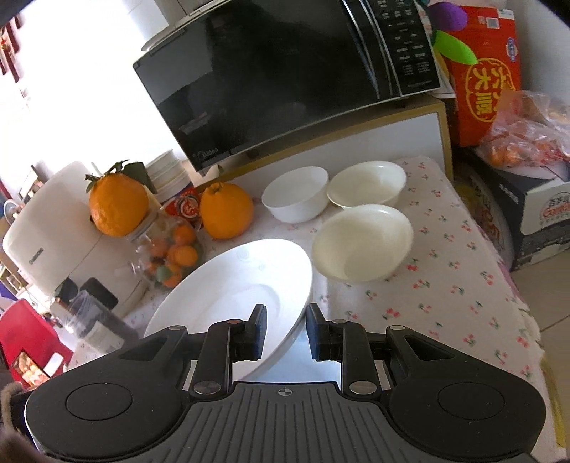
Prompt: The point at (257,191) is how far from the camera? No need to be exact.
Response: The point at (257,191) sits about 53 centimeters away.

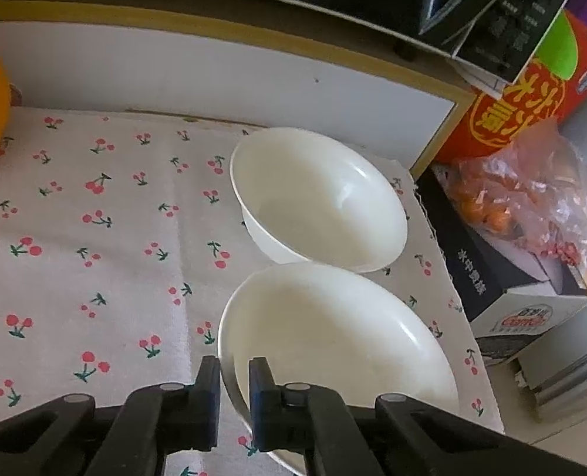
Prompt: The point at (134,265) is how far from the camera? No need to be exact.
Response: The point at (134,265) sits about 23 centimeters away.

